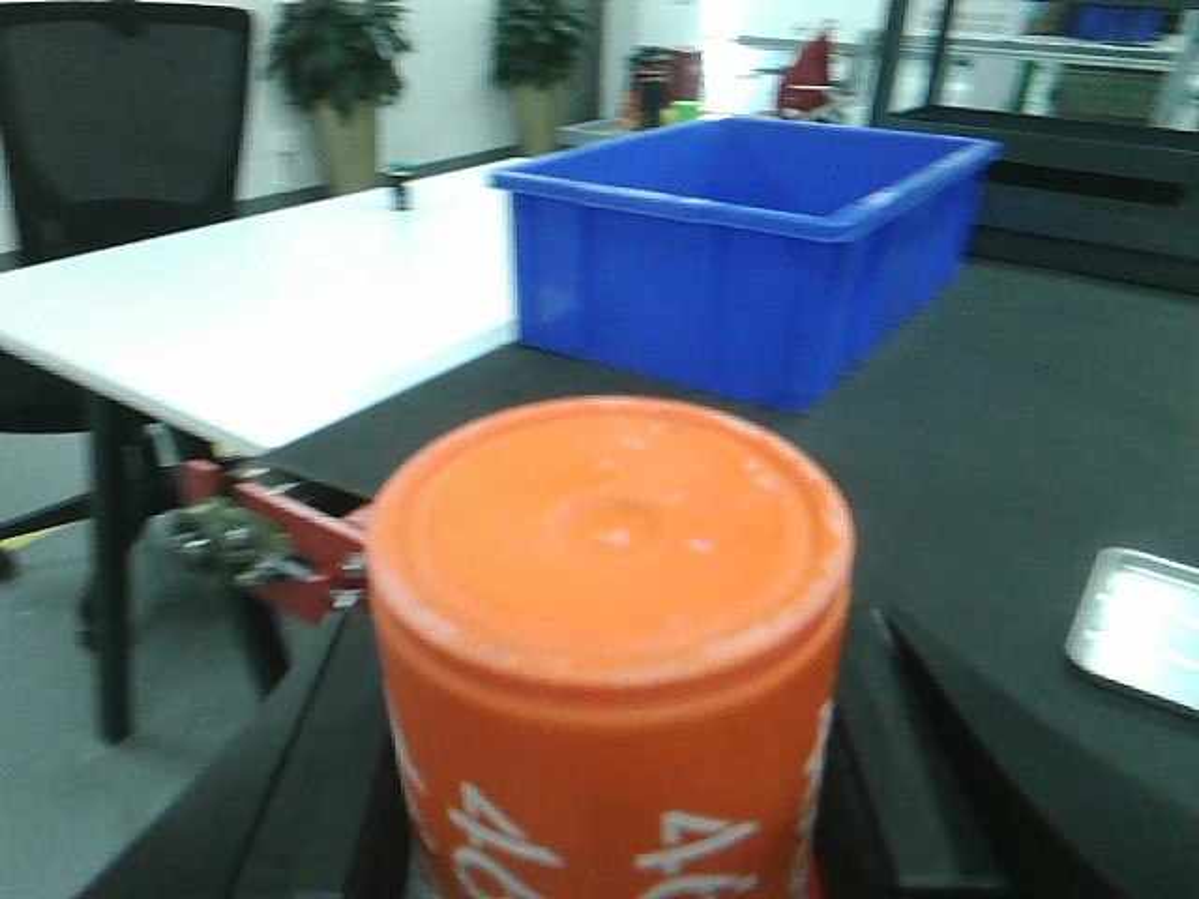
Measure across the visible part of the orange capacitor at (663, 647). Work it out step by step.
Physical size ≈ 3.9 cm
Opposite edges: (379, 647), (840, 647)
Size in pixels = 840 − 379 = 461 px
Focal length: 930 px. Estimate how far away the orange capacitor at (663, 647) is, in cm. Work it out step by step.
Distance from the camera = focal length × physical size / size in pixels = 930 × 3.9 / 461 = 7.9 cm
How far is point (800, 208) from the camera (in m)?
1.20
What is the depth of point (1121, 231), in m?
1.14
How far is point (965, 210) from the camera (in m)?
1.09
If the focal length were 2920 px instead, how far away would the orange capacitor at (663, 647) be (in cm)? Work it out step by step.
Distance from the camera = focal length × physical size / size in pixels = 2920 × 3.9 / 461 = 24.7 cm
